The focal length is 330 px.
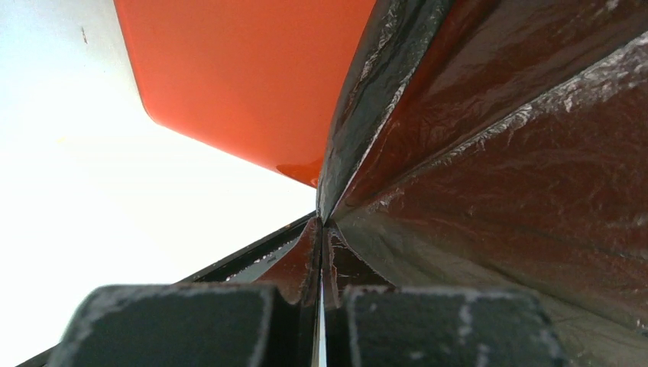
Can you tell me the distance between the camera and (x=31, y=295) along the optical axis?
0.242m

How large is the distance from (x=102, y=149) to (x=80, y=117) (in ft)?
0.093

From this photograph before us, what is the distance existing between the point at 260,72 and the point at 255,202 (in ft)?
0.890

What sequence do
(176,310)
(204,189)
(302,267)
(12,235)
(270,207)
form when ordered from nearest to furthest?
(176,310) < (302,267) < (12,235) < (204,189) < (270,207)

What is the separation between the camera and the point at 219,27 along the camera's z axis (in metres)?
0.183

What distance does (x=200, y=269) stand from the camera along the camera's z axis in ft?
1.241

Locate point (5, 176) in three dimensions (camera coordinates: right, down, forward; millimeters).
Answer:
(-208, -6, 211)

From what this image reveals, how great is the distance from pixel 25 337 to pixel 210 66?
249 mm

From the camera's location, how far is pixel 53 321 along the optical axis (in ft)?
0.850

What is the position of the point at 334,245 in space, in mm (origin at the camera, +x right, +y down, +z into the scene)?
(3, 19, 106)

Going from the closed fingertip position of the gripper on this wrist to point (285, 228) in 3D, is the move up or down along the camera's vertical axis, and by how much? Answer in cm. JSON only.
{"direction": "down", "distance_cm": 5.0}

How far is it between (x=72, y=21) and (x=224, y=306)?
27.4cm

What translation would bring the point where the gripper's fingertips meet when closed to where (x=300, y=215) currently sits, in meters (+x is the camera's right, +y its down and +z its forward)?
(-0.039, 0.033, 0.383)

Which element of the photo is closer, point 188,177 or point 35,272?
point 35,272

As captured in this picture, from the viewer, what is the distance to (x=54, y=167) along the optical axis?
0.761ft

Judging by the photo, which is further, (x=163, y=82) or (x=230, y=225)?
(x=230, y=225)

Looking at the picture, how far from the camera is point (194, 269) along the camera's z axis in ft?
1.216

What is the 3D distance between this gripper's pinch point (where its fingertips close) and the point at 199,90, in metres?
0.137

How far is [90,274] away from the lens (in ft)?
0.898

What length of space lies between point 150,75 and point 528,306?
11.10 inches

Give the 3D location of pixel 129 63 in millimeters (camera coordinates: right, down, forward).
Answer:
(-153, -94, 254)

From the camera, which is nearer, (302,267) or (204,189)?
(302,267)

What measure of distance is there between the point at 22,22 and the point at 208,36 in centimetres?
11.6

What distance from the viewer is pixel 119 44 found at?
0.805 feet

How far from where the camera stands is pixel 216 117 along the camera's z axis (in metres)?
0.221

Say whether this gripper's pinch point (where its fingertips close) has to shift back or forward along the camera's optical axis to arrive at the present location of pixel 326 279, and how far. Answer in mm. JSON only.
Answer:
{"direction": "back", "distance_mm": 68}

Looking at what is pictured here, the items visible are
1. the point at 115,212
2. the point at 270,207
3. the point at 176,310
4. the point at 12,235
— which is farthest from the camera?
the point at 270,207
